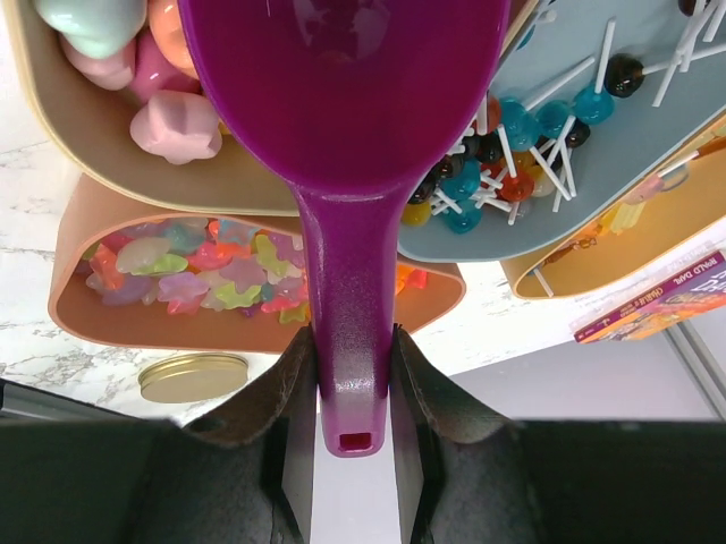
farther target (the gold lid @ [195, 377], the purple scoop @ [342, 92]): The gold lid
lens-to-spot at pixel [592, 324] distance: 55.1 cm
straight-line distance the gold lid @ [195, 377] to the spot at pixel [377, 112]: 31.2 cm
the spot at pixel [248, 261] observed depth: 19.8 cm
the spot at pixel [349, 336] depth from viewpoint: 11.2 cm
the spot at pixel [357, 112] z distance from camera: 8.5 cm
